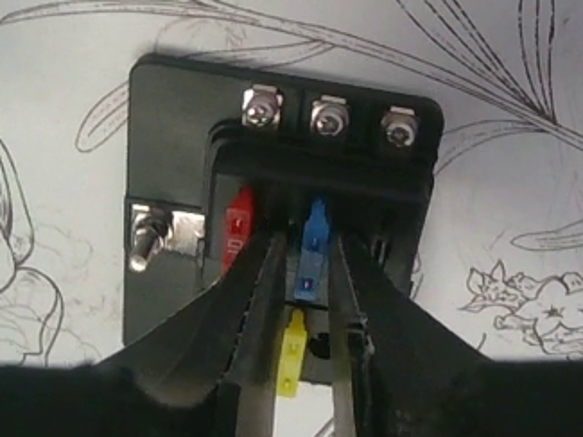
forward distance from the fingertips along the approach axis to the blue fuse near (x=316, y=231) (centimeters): 0.5
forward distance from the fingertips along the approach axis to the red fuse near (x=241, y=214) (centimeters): 0.7
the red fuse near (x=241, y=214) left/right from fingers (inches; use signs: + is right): -0.4
